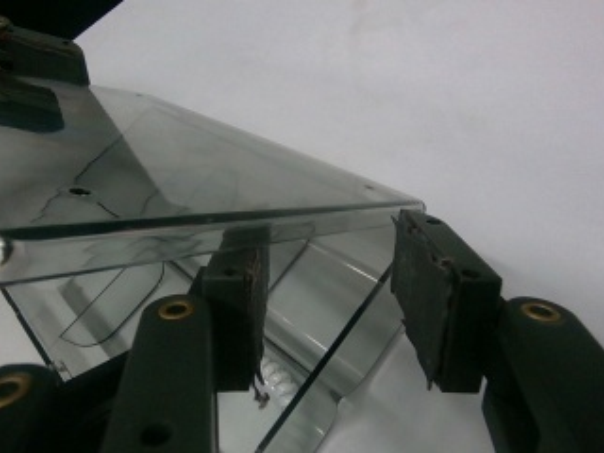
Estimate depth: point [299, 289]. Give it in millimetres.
Somewhere near 189 millimetres.

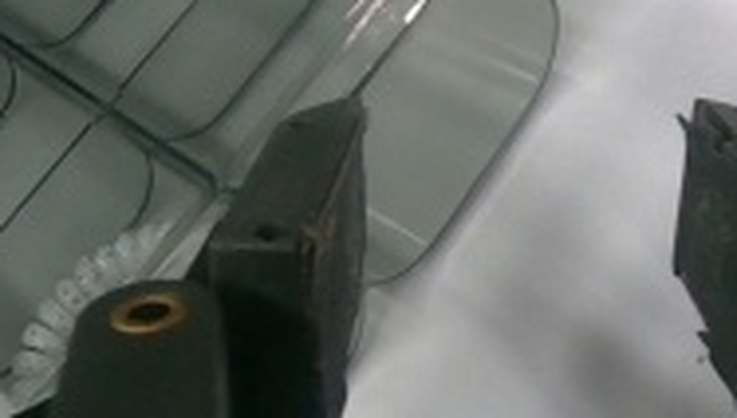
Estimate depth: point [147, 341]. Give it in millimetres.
Somewhere near 69 millimetres.

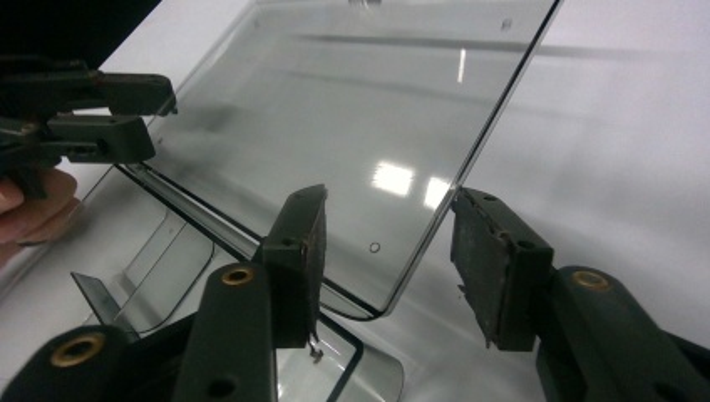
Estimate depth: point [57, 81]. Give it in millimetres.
Somewhere near 203 millimetres.

